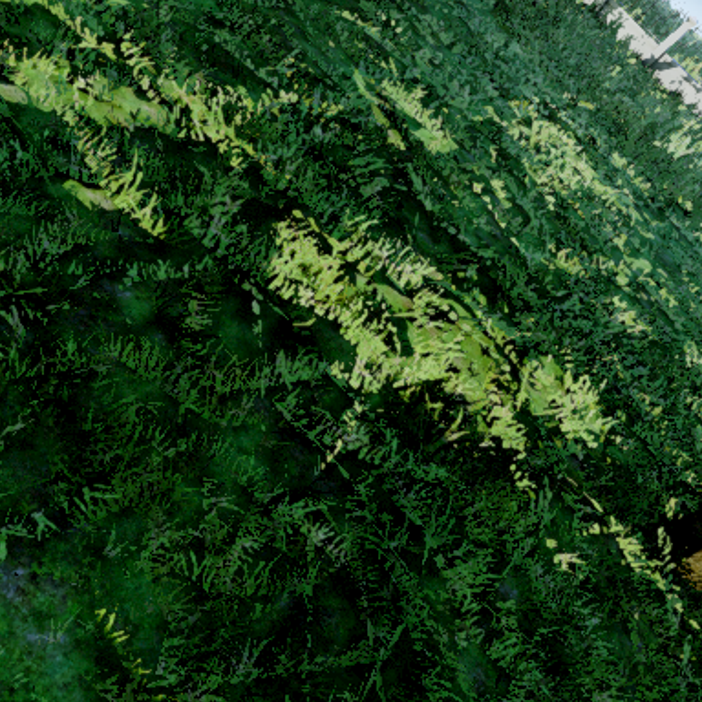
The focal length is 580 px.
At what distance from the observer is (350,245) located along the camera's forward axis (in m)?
6.45

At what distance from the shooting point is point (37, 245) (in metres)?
4.07

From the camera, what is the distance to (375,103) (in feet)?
29.0

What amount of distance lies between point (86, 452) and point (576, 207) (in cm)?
1026

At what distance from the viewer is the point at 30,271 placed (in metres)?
3.93

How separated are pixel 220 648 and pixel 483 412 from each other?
12.1 ft

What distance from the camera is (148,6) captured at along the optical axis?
6.63m

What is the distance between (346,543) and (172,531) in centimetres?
128

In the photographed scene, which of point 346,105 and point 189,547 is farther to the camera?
point 346,105

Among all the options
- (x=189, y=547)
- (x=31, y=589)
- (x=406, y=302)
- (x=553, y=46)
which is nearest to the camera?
(x=31, y=589)

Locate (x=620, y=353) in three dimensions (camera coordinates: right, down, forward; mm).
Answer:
(3827, 18, 9020)

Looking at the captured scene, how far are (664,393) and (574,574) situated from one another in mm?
4404

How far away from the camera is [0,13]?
5.08 metres

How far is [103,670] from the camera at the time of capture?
9.88 ft

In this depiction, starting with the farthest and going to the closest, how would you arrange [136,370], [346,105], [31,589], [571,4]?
1. [571,4]
2. [346,105]
3. [136,370]
4. [31,589]

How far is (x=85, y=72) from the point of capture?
5.36m

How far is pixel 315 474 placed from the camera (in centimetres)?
452

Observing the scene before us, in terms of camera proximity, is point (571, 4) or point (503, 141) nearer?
point (503, 141)

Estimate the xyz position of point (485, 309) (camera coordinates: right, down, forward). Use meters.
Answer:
(1.53, -0.50, 7.09)

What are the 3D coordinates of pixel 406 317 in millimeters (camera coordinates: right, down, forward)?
(562, -372, 6370)

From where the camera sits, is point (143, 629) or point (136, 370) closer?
point (143, 629)

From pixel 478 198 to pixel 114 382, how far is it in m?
6.79

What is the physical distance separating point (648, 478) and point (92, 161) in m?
6.75
